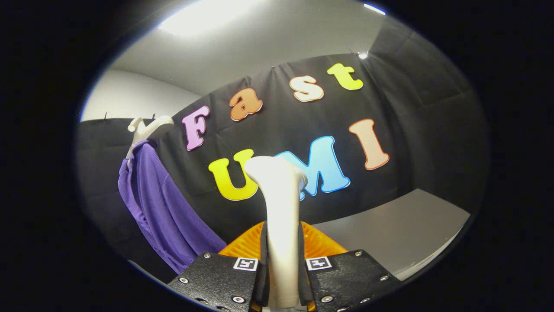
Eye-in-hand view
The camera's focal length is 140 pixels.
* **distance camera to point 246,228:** 0.71 m.
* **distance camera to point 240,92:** 0.80 m.
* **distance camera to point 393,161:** 0.59 m.
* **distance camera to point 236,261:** 0.06 m.
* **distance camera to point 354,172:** 0.63 m.
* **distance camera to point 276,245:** 0.11 m.
